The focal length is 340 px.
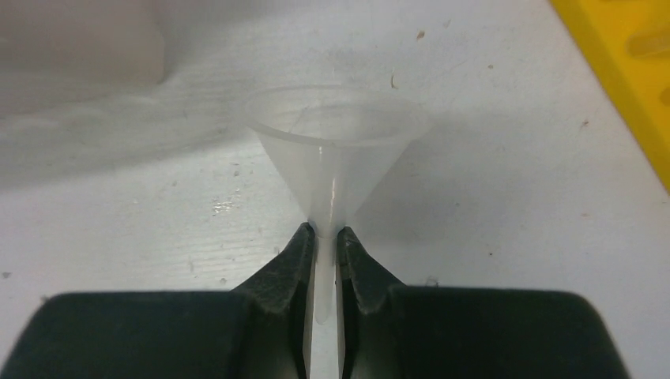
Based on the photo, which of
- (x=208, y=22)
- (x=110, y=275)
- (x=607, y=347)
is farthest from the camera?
(x=110, y=275)

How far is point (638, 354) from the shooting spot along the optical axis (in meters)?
0.212

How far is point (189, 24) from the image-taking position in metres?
0.185

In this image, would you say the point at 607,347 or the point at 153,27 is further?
the point at 153,27

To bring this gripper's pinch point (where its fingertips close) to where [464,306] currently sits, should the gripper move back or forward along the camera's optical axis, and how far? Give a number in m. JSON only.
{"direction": "back", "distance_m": 0.117}

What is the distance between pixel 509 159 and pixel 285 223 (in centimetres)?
13.4

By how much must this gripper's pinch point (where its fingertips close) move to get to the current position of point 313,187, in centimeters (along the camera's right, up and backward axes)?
(-0.6, 1.9, -0.9)

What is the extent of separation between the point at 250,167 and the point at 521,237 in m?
0.164

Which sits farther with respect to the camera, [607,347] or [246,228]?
[246,228]

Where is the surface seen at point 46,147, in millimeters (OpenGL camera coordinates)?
(-165, 24, -195)

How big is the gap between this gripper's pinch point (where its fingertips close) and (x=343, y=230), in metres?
0.019

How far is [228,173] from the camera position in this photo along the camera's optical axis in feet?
0.646

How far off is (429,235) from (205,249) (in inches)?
5.22

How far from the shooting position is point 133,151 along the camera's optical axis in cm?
19.5

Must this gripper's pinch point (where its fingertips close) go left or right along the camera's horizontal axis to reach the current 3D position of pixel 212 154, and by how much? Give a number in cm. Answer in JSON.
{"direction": "left", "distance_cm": 6.5}

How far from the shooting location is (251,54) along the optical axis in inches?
7.38

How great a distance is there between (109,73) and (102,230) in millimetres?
90

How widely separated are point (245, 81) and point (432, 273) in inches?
6.11

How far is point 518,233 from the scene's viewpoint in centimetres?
20.2

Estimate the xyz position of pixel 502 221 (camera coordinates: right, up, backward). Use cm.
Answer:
(10.0, -1.9, -20.1)

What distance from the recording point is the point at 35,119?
0.631ft

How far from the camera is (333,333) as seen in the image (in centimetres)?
21.1

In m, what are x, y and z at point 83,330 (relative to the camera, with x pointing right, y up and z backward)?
(-0.023, -0.013, -0.031)

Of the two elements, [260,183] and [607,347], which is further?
[260,183]

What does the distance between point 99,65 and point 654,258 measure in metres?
0.339

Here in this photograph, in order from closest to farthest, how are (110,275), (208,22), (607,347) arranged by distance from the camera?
(607,347)
(208,22)
(110,275)

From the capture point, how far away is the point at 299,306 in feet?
0.244
